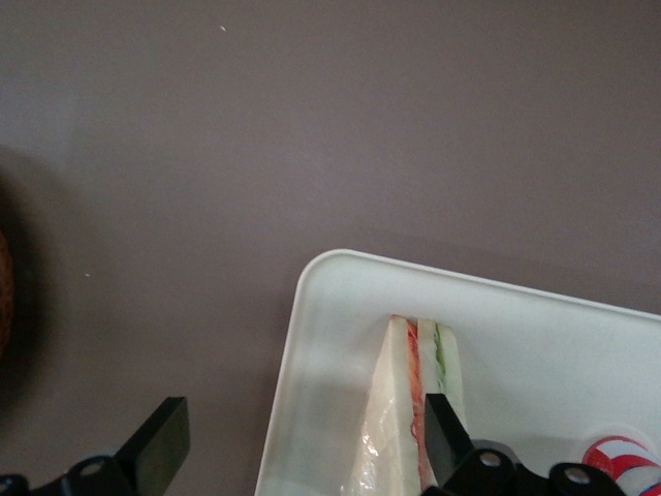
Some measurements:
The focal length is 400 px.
1. Tell me the distance from the camera to the tray at pixel (526, 342).
0.272 m or so.
2. How much distance separates the camera from the spot at pixel (171, 120)?
I'd say 0.294 m.
3. Of the sandwich at pixel (397, 414) and the spot at pixel (279, 444), which sits deeper in the scene?
Farther: the spot at pixel (279, 444)
4. Range to the spot at pixel (331, 141)?
Approximately 0.285 m.
5. how far away is the spot at pixel (177, 272) from the camera in this shot
The depth is 0.299 m.
6. What's the distance to the spot at pixel (579, 24) from the camera position?
0.267 m from the camera.
7. how far apart the sandwich at pixel (397, 414) and the tray at pixel (526, 342)
My estimate is 0.115 m.
8. Now find how far the spot at pixel (177, 272) is from the spot at pixel (171, 120).
It comes to 0.112 m.
